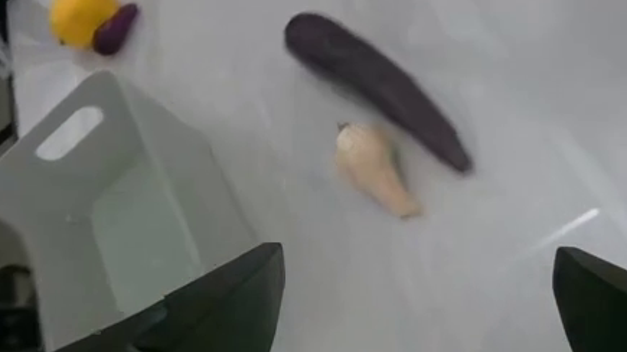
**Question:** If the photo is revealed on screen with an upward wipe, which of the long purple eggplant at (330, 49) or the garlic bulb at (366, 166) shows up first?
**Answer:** the garlic bulb

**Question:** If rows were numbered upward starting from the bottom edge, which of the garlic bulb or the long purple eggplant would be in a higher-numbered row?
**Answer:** the long purple eggplant

